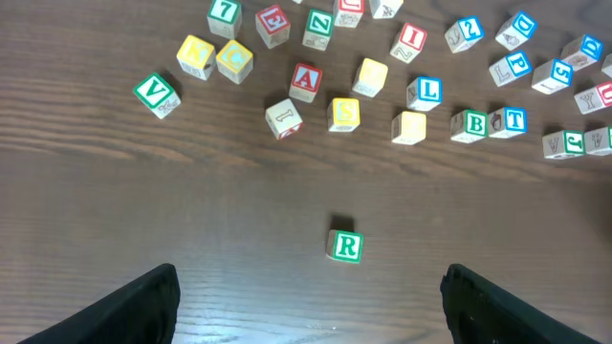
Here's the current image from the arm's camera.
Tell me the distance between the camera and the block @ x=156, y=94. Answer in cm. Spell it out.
thirty-two centimetres
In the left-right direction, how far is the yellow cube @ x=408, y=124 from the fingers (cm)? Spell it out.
right: eleven centimetres
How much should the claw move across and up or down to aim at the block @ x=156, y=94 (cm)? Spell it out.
left: sixteen centimetres / up: zero centimetres
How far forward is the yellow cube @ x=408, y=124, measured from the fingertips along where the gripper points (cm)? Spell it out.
twenty-seven centimetres
